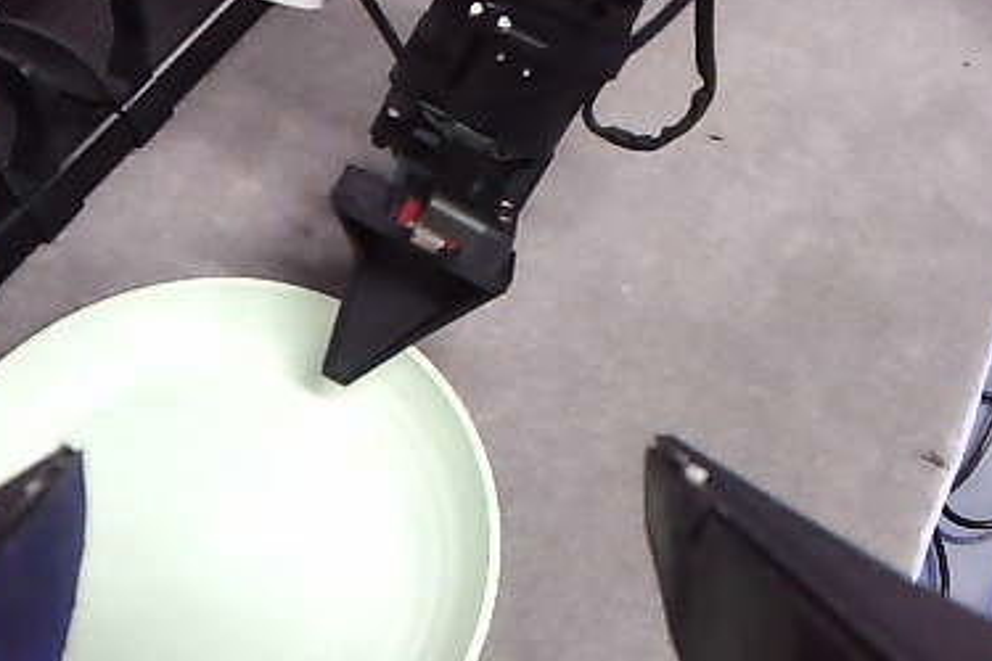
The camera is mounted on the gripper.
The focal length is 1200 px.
**Question:** quick one: gripper goes right, does it move toward the black plate rack at (120, 1)?
**Answer:** No

**Question:** From the camera's perspective, does the hand sit right or left of the pale green plate at (289, 567)?
**Answer:** right

**Question:** Where is the black plate rack at (120, 1) vertically in the frame compared to the pale green plate at (289, 567), up or down?
**Answer:** up

